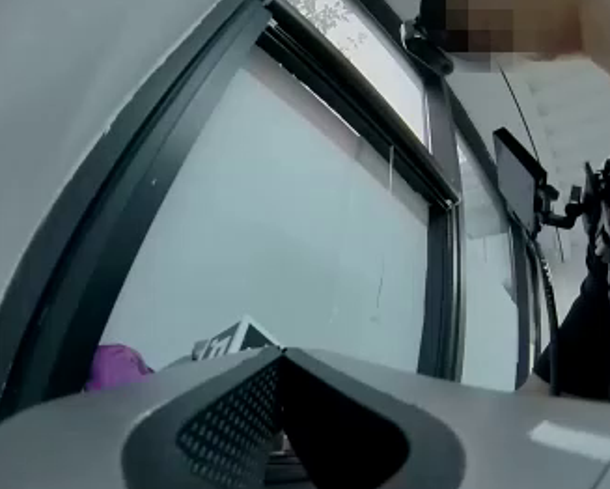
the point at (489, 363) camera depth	1308 mm.
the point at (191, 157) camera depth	406 mm.
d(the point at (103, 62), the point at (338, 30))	978 mm.
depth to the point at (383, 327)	701 mm.
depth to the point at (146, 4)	224 mm.
